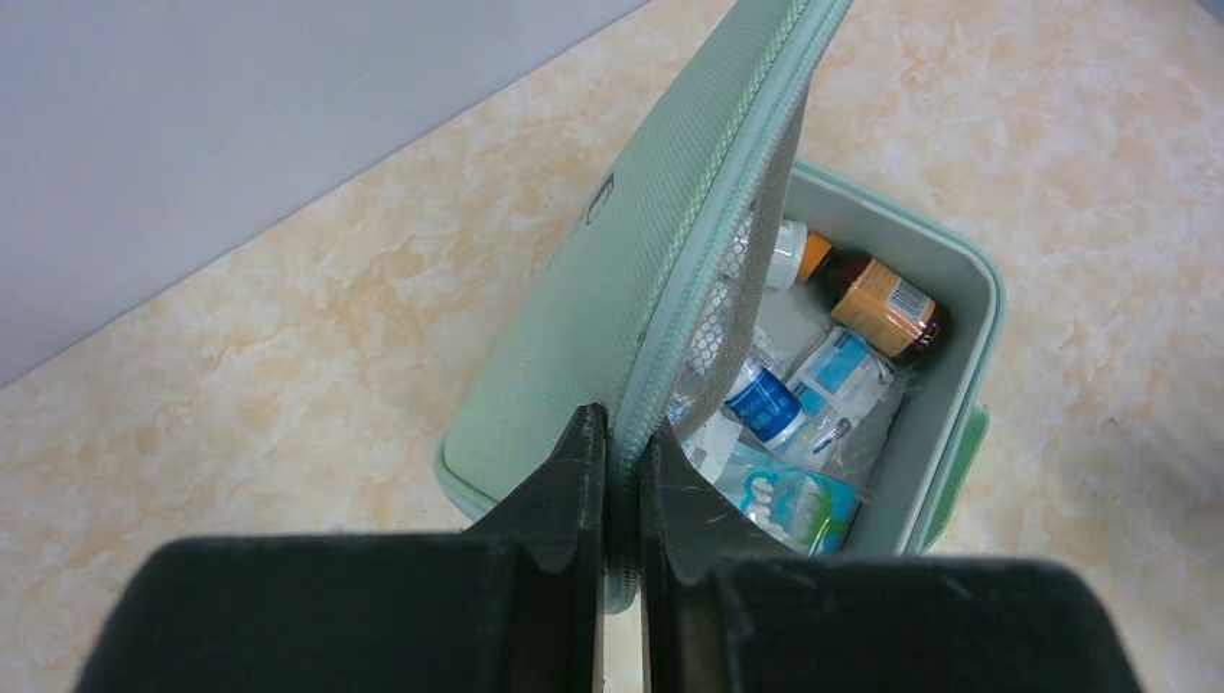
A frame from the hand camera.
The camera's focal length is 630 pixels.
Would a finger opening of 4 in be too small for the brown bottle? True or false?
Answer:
False
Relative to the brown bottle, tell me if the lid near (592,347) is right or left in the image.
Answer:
left
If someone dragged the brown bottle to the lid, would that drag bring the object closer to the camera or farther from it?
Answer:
closer
